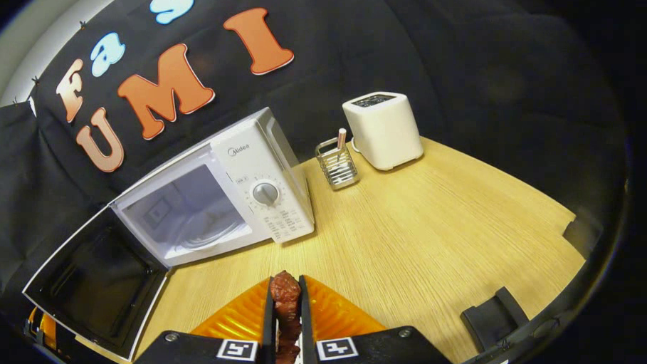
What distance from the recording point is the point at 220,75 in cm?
60.2

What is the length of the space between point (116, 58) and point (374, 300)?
1.128 metres

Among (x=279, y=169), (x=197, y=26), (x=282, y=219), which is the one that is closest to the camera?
(x=279, y=169)

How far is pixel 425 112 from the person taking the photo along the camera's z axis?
74.1 centimetres

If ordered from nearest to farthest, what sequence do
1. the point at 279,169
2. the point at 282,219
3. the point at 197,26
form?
1. the point at 279,169
2. the point at 282,219
3. the point at 197,26

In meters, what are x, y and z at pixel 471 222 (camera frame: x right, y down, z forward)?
(0.226, 0.068, 0.281)

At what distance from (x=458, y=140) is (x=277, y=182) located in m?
0.729

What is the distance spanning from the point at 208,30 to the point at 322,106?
50.2 cm

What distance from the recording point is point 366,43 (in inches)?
24.41

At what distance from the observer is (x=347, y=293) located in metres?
0.269

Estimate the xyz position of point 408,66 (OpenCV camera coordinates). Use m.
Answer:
(0.319, -0.451, 0.664)

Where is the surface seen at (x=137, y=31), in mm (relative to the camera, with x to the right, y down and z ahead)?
(-656, -656, 432)

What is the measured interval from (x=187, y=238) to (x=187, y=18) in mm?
821

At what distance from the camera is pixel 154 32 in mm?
459

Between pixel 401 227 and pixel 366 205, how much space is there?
10.7cm

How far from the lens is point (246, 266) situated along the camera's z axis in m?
0.390

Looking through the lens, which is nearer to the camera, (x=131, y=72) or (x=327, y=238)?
(x=327, y=238)

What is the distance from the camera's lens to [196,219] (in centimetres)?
55.2

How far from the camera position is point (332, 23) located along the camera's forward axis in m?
0.576

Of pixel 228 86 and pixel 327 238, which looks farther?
pixel 228 86

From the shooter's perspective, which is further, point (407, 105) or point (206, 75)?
point (206, 75)

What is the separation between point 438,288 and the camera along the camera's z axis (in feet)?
0.718

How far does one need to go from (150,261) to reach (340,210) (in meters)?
0.479
